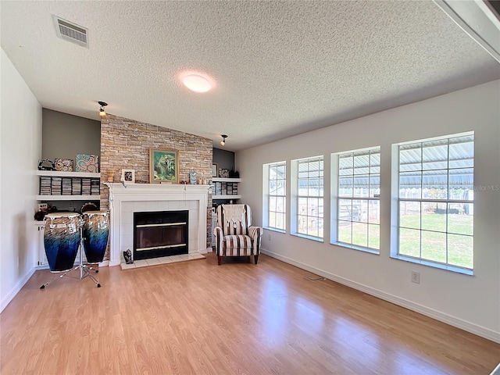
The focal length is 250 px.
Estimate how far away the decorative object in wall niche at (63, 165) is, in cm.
482.0
